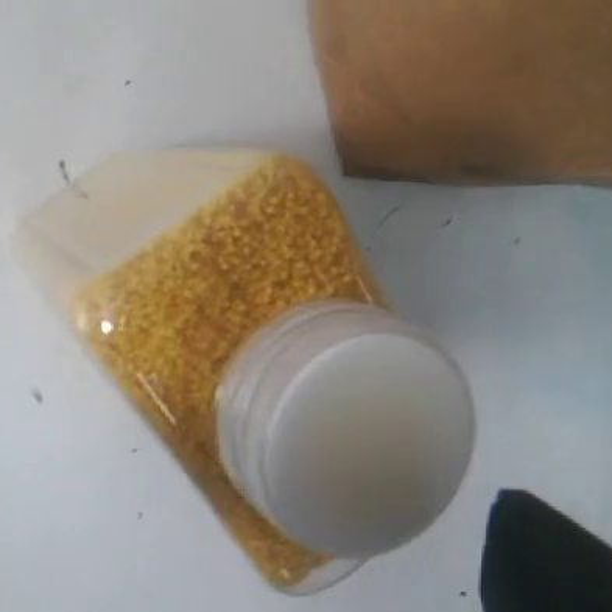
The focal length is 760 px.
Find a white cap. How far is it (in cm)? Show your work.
Location: (348, 413)
Opposite edges: (250, 341), (441, 510)
Apparent size = sqrt((441 - 250)^2 + (510 - 341)^2) = 255 px
Actual size: about 4.2 cm
Distance = focal length * actual size / apparent size = 760 * 4.2 / 255 = 12.5 cm
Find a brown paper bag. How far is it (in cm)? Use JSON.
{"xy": [483, 92], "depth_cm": 17.6}
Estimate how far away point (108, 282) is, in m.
0.133
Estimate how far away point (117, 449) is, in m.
0.276
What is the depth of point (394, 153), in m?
0.243
